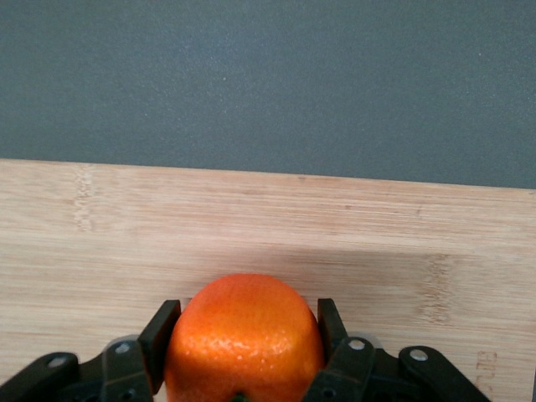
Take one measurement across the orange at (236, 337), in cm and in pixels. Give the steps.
Real size: about 5.7 cm
Opposite edges: (171, 337), (320, 337)
Size in the image = 320 - 171 = 149 px
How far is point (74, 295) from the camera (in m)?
0.17
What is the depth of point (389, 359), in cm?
11.1
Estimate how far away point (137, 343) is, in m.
0.11
